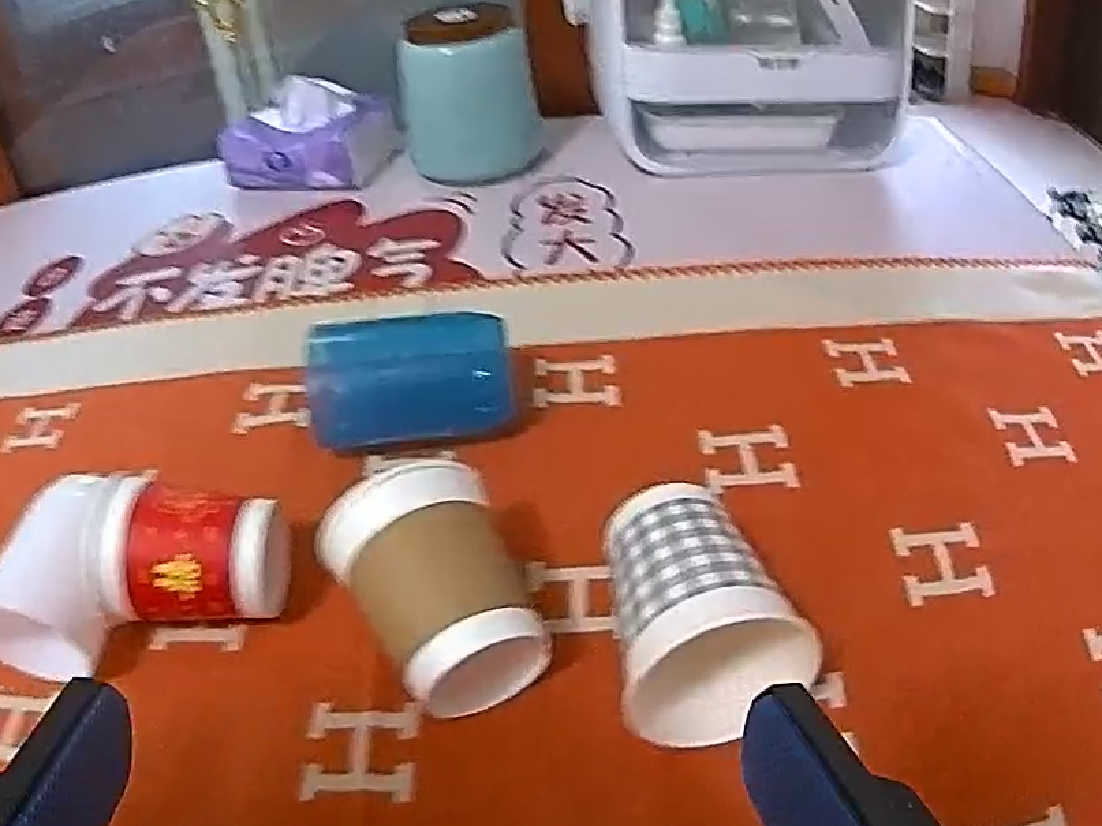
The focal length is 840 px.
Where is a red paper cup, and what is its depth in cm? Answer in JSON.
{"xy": [176, 556], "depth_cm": 34.3}
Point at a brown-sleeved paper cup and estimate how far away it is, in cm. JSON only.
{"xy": [411, 544], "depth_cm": 31.8}
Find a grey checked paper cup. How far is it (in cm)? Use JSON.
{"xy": [708, 630], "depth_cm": 26.1}
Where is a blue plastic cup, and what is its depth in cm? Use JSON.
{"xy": [434, 377], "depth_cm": 41.3}
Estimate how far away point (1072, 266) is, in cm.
48.1
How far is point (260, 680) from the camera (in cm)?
35.4
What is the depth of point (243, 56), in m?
0.775
